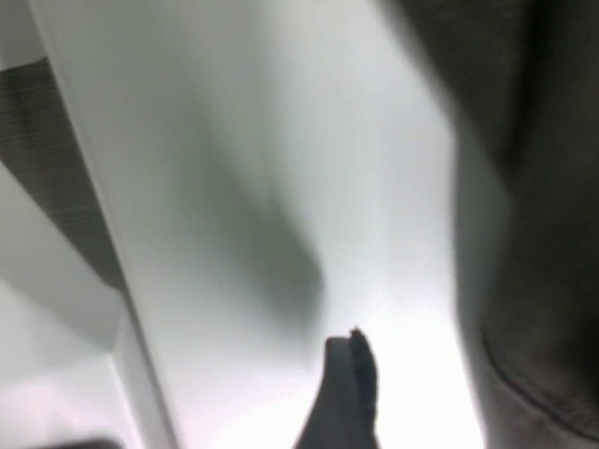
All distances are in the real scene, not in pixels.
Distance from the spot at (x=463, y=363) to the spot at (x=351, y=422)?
71 mm.
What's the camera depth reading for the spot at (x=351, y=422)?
84 mm.
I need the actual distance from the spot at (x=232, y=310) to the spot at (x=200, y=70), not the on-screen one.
54 mm.
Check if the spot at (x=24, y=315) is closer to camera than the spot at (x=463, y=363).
Yes.
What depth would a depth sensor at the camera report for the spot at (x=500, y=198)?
124 mm.
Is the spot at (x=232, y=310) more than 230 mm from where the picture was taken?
No.
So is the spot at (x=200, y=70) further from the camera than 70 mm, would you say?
Yes.
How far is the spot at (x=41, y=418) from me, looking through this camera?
130 mm.
